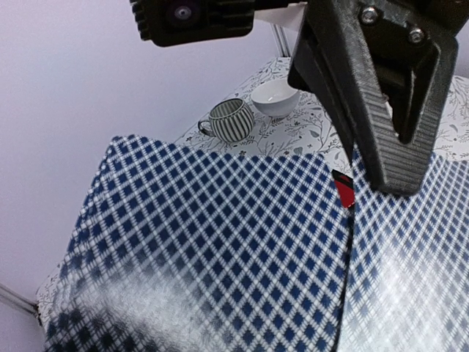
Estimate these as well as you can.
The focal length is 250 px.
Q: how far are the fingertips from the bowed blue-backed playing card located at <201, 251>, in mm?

approx 55 mm

